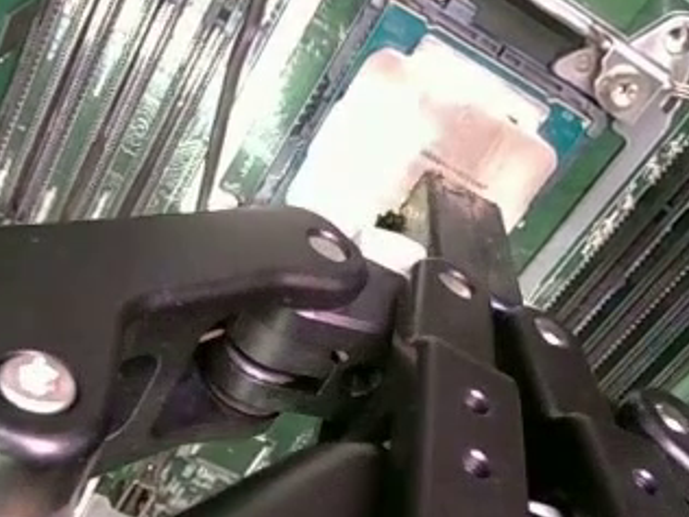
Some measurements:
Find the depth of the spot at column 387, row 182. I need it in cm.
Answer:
Approx. 17.0 cm
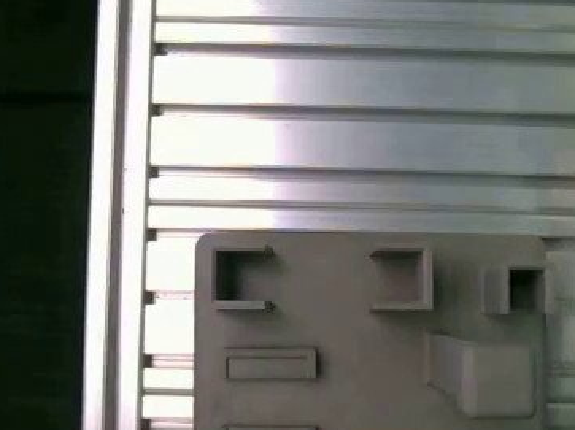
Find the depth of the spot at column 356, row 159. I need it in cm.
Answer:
Approx. 40.3 cm
